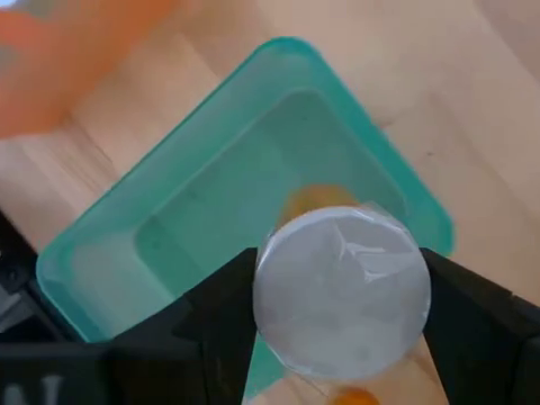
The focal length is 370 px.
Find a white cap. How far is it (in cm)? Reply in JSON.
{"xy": [341, 286], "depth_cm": 8.8}
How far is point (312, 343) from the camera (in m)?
0.09
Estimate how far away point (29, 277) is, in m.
0.26
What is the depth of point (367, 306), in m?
0.09
